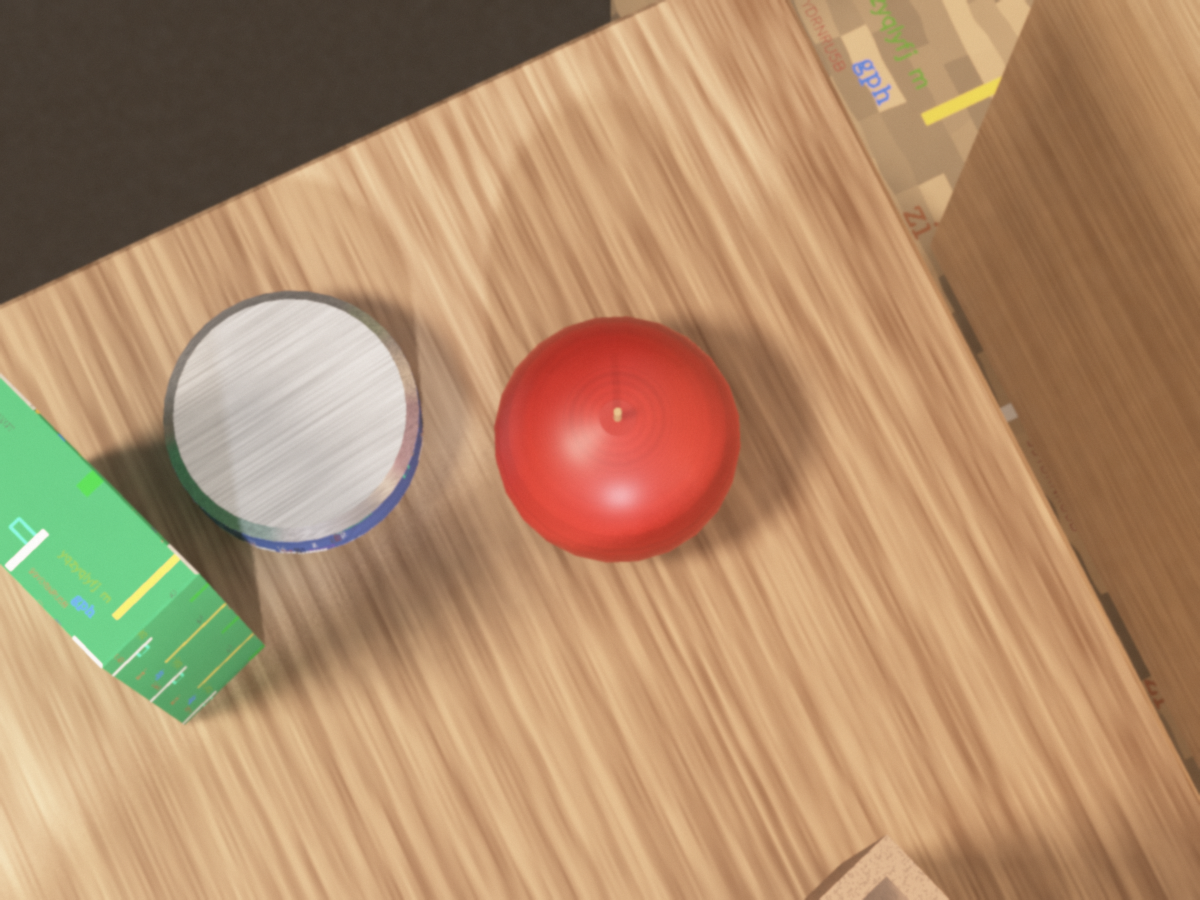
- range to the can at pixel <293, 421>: 103.1 cm
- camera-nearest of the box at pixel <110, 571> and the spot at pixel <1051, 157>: The box at pixel <110, 571>
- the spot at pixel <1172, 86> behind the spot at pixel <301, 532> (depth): 23.0 cm
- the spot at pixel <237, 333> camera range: 103.6 cm
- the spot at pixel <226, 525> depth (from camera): 102.9 cm
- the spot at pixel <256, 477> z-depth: 102.8 cm
